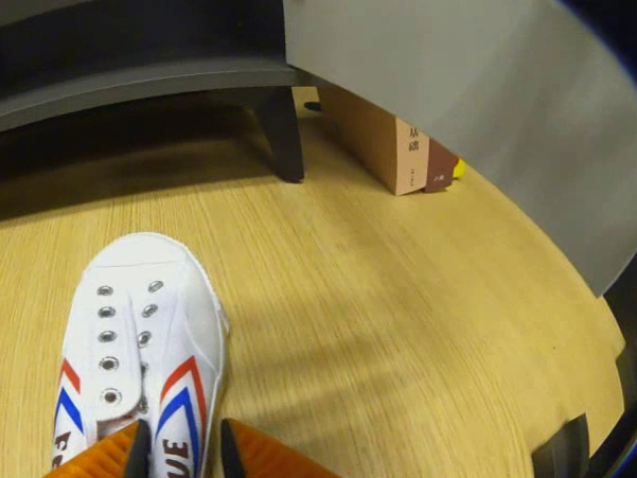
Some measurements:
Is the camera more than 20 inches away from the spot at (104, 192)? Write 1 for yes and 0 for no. 0
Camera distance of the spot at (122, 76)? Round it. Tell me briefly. Estimated at 8 inches.
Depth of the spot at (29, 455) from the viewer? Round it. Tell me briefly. I'd say 4 inches.
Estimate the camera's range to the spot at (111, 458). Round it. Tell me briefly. The spot at (111, 458) sits about 3 inches away.
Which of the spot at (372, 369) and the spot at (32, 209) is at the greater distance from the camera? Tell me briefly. I think the spot at (32, 209).
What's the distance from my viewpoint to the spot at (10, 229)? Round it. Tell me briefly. About 8 inches.
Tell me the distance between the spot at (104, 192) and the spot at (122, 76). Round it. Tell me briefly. roughly 5 inches
